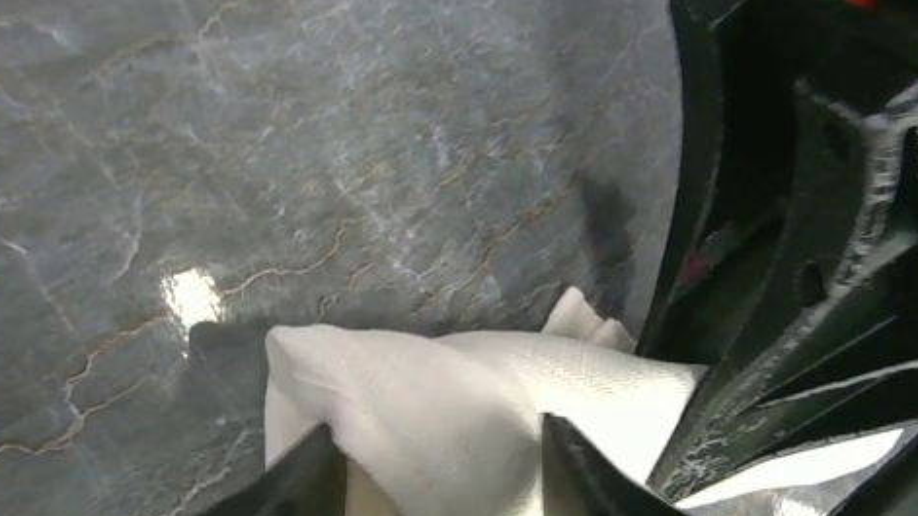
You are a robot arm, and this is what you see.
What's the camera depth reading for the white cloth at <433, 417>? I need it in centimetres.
14
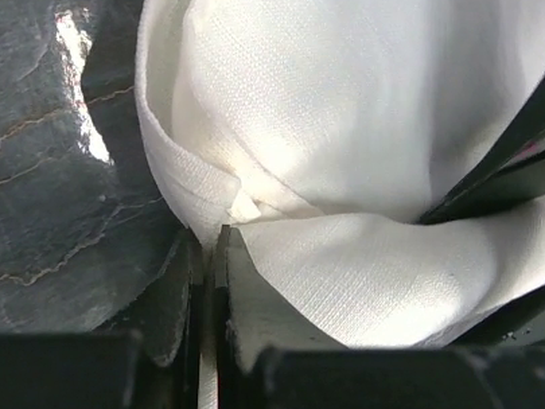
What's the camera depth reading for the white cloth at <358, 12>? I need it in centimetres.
16
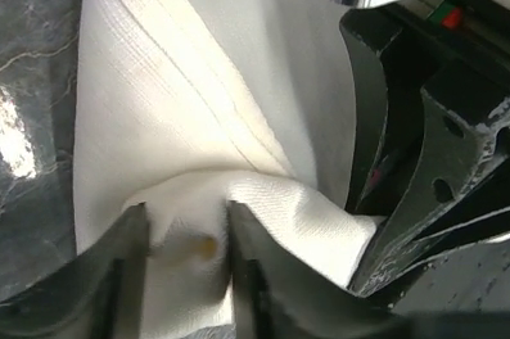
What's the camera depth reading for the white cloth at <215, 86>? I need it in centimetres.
16
